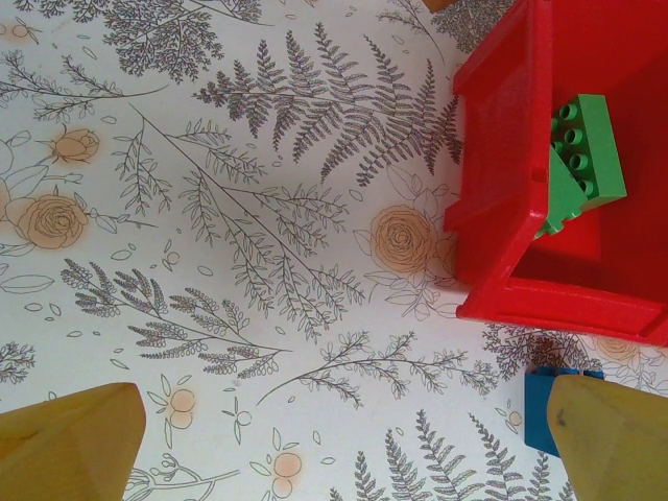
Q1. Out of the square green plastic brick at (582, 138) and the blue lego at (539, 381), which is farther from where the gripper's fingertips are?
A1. the square green plastic brick

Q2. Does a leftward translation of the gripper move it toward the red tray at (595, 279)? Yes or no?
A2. no

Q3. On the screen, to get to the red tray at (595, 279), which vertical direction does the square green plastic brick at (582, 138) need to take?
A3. down

